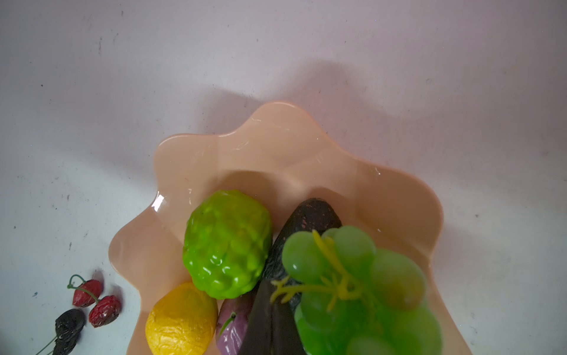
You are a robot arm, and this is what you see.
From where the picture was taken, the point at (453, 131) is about 16 cm away.
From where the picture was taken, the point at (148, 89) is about 24 cm away.
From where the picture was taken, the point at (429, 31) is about 16 cm away.
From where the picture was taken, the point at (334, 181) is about 15 cm away.
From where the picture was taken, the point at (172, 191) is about 18 cm away.
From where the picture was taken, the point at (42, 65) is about 30 cm away.
